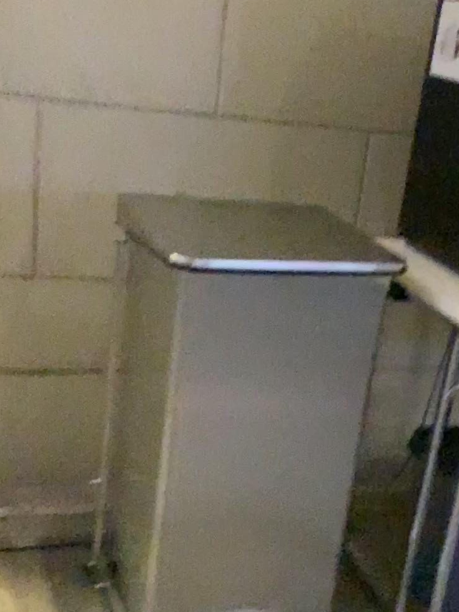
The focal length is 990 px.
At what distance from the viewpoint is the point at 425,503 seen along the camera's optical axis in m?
1.93

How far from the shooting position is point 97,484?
2.20 meters

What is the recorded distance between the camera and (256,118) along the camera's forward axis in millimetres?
2254

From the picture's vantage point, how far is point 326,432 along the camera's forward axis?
167 cm

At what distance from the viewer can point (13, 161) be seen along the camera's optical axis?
2133 millimetres

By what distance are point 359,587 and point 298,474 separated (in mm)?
550

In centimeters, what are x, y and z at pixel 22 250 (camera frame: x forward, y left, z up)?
(219, 44, 12)

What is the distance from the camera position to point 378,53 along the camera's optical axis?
2.29 meters

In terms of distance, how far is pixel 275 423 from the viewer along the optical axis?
5.29 feet

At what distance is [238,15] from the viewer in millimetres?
2173

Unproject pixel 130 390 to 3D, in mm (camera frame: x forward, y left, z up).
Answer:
(1979, 196, -169)

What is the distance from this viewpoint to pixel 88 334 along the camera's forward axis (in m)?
2.31

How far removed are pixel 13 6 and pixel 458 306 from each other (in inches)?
42.6

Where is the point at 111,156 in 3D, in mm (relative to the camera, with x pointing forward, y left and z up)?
(2186, 251, 318)
